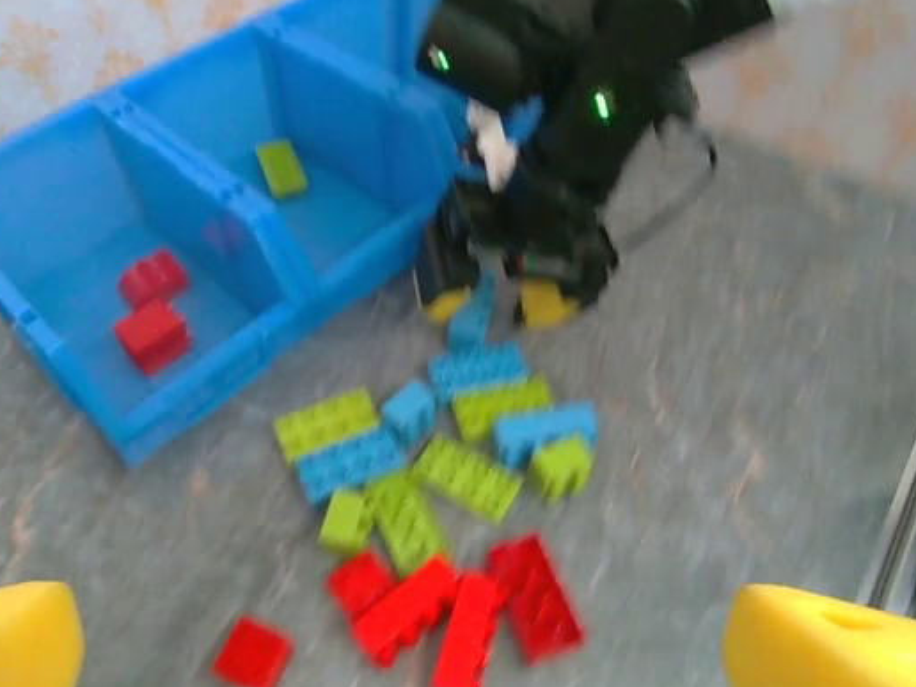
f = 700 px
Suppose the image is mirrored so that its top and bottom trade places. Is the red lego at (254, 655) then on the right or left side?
left
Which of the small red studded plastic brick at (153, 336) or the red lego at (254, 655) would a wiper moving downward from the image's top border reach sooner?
the small red studded plastic brick
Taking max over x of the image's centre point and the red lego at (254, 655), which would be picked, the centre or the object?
the centre
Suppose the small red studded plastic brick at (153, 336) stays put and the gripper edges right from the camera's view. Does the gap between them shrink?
no
